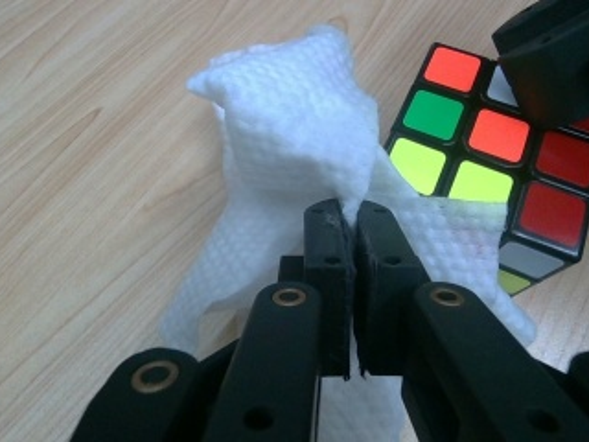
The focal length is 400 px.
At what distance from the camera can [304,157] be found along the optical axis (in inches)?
3.30

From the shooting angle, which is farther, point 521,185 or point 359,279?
point 521,185

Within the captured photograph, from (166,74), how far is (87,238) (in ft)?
0.29

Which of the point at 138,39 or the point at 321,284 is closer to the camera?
the point at 321,284

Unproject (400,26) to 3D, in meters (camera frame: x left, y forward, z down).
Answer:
(-0.055, 0.203, -0.100)

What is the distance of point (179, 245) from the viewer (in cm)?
16.3

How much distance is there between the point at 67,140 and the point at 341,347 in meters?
0.18

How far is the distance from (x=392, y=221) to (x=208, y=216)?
104mm

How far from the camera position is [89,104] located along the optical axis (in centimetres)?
19.6

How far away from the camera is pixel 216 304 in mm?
110

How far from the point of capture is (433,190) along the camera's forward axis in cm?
9.8

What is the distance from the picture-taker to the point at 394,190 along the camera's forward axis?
0.302 feet

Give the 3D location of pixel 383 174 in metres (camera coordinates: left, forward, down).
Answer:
(-0.021, 0.091, -0.011)

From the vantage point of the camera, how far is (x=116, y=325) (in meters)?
0.15

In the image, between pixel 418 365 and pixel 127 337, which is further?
pixel 127 337

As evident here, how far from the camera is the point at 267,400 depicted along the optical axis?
0.04m

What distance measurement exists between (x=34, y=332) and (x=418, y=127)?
0.16 meters
